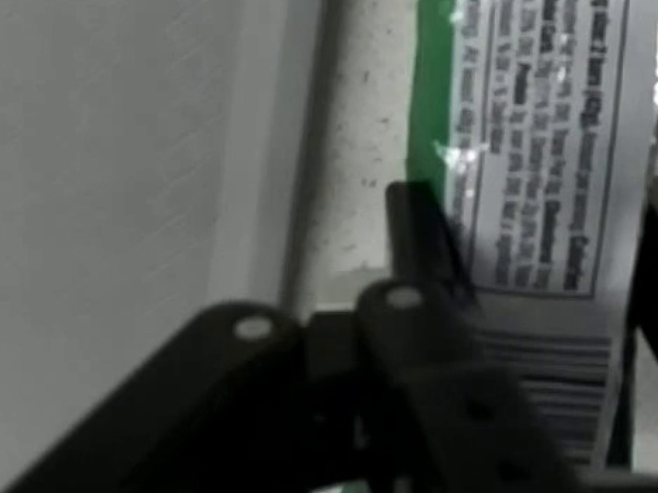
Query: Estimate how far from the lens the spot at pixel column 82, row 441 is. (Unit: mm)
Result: Roughly 104 millimetres from the viewpoint.
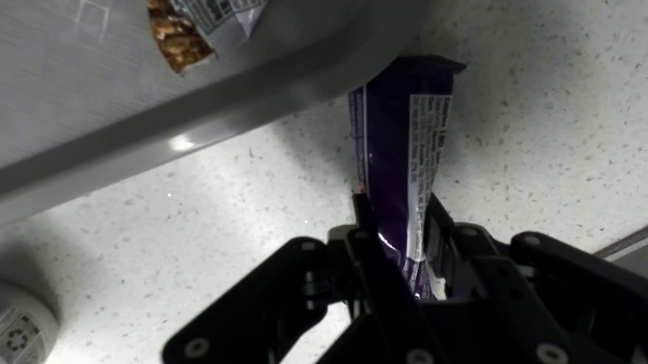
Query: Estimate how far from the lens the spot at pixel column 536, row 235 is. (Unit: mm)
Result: Roughly 123 millimetres from the viewpoint.
